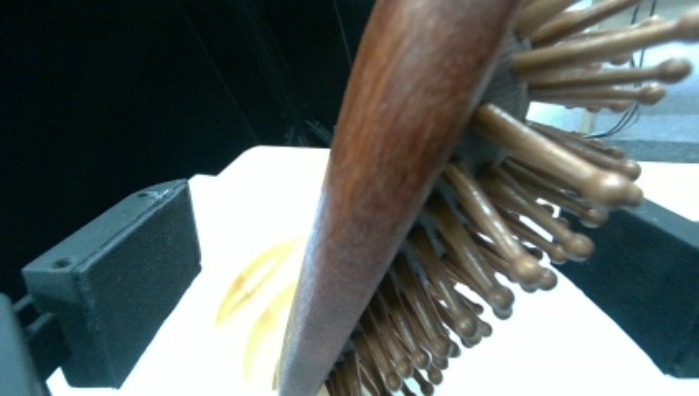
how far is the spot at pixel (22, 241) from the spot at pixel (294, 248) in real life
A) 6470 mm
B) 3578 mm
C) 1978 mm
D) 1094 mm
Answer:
D
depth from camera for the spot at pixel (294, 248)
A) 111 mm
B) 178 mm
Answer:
B
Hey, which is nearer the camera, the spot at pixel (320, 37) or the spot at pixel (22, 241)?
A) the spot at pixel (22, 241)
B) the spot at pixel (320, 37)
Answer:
A
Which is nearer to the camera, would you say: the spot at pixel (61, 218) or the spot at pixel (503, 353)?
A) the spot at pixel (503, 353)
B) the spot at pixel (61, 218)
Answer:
A
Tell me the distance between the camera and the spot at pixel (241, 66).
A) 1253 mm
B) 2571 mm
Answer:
A
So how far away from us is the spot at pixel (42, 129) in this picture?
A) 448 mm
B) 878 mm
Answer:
B
